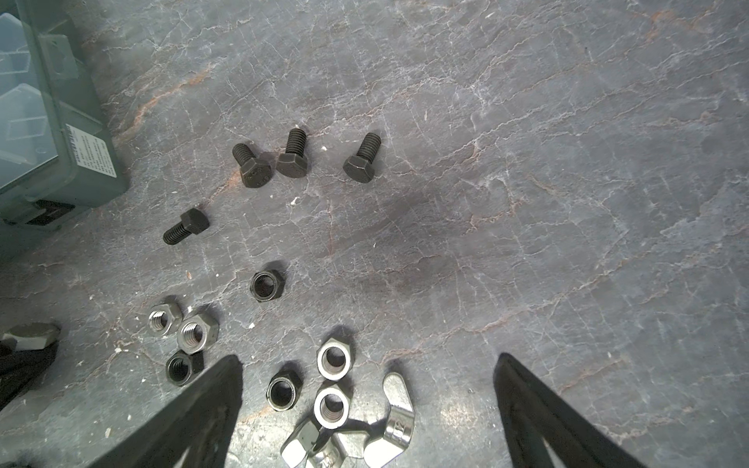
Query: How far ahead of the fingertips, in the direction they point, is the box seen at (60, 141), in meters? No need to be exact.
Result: 0.13 m
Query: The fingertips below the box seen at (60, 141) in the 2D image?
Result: Yes
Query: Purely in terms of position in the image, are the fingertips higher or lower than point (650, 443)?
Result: Higher
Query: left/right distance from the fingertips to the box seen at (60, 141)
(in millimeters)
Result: Left by 211 mm
